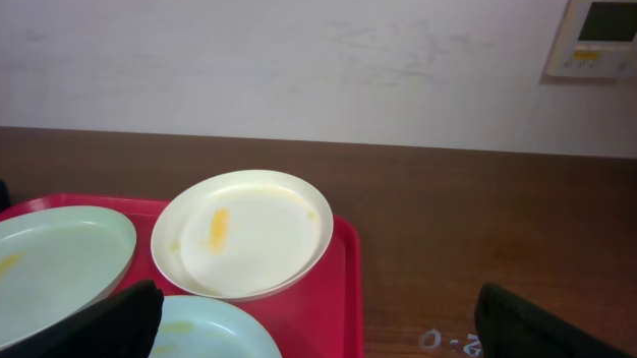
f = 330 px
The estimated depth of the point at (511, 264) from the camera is 35.0 cm.
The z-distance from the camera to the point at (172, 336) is 26.2 cm.
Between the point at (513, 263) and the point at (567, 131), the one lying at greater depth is the point at (567, 131).
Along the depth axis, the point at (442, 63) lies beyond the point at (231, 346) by 28.8 cm.
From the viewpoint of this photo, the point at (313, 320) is 28.3 cm away.
